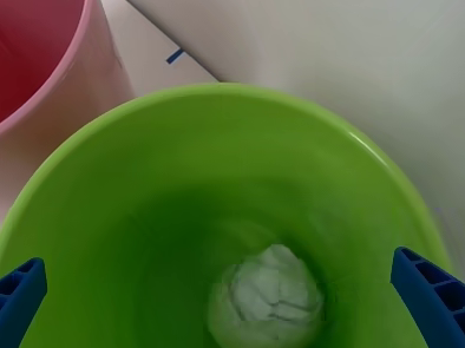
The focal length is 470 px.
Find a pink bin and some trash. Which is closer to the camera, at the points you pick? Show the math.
Pink bin: at (11, 48), depth ~ 36.4 cm
Trash: at (267, 304), depth ~ 27.0 cm
Depths: 27.0 < 36.4
Answer: trash
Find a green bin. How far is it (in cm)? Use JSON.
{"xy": [115, 156], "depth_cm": 20.9}
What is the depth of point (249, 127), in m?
0.214
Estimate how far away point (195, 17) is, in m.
0.399
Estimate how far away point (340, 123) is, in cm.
19.0
